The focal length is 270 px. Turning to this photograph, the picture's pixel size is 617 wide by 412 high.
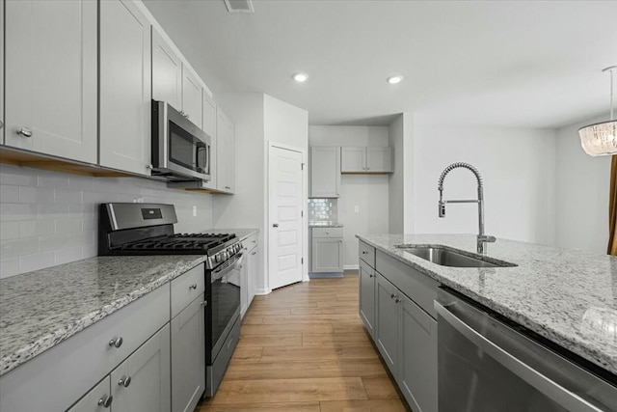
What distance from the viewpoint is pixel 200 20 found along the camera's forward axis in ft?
7.45

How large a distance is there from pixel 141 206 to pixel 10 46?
1.25 meters

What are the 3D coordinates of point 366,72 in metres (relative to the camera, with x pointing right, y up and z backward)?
(0.69, 1.58, -3.24)

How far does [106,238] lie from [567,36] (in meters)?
4.03

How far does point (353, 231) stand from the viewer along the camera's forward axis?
523 cm

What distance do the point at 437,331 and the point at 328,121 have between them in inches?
172

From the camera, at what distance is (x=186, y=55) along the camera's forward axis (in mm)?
2844

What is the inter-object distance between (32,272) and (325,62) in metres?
2.95

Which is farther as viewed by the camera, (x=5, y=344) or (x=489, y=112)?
(x=489, y=112)

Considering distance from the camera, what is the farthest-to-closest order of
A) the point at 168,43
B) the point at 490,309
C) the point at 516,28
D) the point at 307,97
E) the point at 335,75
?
the point at 307,97
the point at 335,75
the point at 516,28
the point at 168,43
the point at 490,309

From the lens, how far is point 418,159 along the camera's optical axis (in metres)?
5.29

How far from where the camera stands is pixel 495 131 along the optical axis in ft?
17.5

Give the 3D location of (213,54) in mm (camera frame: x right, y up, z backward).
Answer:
(-978, 1559, -2805)

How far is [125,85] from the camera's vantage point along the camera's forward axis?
4.41 feet

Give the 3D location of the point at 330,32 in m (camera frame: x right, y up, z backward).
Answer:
(0.20, 1.57, -2.47)

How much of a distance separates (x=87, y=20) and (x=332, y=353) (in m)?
2.47

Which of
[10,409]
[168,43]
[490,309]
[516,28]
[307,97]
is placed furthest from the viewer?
[307,97]

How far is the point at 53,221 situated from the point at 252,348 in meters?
1.66

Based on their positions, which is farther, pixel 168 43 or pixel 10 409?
pixel 168 43

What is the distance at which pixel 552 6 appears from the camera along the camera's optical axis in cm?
212

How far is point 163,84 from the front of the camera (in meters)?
1.72

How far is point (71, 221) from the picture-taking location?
1388 millimetres
